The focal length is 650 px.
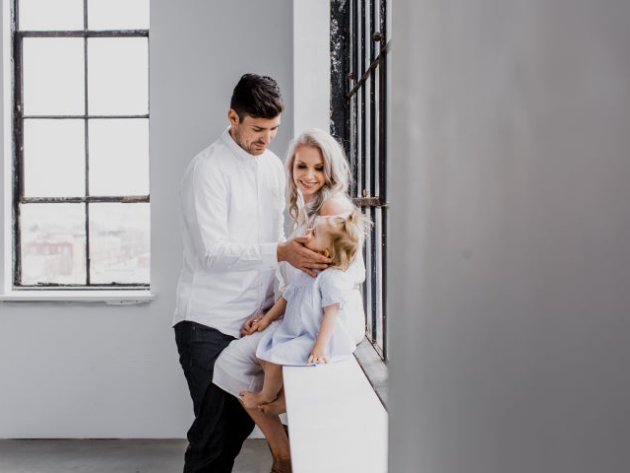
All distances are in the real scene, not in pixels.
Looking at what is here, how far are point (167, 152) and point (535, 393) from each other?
3.36 m

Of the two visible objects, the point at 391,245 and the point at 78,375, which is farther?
the point at 78,375

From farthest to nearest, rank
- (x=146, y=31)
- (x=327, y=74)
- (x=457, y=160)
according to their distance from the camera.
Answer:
(x=146, y=31) → (x=327, y=74) → (x=457, y=160)

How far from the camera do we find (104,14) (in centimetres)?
360

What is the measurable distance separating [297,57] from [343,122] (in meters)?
0.42

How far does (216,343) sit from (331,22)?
5.34 ft

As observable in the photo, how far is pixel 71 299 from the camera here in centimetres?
344

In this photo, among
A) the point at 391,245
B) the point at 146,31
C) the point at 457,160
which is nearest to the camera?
the point at 457,160

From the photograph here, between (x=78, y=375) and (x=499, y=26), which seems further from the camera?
(x=78, y=375)

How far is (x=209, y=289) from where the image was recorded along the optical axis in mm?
2083

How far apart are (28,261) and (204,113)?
132 cm

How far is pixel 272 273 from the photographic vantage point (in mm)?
2226

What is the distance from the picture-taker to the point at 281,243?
1.92 meters

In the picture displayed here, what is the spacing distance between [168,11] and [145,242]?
49.5 inches

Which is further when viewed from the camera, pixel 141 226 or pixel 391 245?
pixel 141 226

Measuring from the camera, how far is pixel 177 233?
3.44 m

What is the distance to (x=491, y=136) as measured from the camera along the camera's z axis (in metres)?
0.26

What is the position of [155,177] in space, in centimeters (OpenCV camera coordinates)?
(-85, -31, 344)

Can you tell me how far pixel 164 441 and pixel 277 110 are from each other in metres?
2.21

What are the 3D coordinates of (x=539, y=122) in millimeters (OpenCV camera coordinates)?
(76, -38, 220)

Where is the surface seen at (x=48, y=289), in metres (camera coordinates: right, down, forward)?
(-1.49, 0.30, 3.61)

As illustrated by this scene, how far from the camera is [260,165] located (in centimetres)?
219

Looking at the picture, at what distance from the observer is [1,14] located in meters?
3.44
